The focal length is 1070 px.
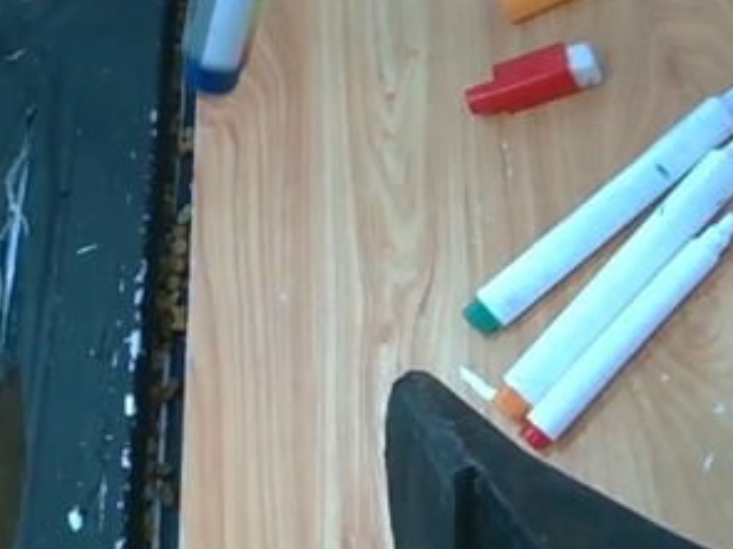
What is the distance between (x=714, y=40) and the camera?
0.33 m

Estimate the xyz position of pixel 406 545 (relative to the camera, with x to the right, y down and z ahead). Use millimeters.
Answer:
(4, 32, 129)

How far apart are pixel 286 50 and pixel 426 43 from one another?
5.8 centimetres

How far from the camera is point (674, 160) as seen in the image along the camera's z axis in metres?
0.31

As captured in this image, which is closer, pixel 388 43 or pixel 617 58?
pixel 617 58

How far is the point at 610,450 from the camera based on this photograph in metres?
0.29

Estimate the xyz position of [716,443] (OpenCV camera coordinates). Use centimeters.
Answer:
(8.8, 4.3, 28.3)

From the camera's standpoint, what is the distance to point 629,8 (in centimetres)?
34.5

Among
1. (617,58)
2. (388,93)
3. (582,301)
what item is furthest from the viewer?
(388,93)

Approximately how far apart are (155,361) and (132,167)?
0.278ft

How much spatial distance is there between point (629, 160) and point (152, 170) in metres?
0.18

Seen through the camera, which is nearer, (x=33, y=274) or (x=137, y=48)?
(x=33, y=274)

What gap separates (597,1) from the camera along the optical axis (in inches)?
13.79

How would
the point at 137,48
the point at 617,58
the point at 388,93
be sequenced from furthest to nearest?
1. the point at 137,48
2. the point at 388,93
3. the point at 617,58

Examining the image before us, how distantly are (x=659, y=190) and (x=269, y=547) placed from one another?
15.5 cm

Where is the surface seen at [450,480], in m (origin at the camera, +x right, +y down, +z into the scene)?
(0.008, 0.019, 0.102)

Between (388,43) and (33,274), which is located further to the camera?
(33,274)

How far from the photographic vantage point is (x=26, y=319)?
40.2 centimetres

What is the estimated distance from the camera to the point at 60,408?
38.0cm

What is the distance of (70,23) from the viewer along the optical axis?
18.10 inches

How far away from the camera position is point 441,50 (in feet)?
1.21

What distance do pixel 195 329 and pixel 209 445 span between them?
4.4 cm

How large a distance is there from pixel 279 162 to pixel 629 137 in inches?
4.79
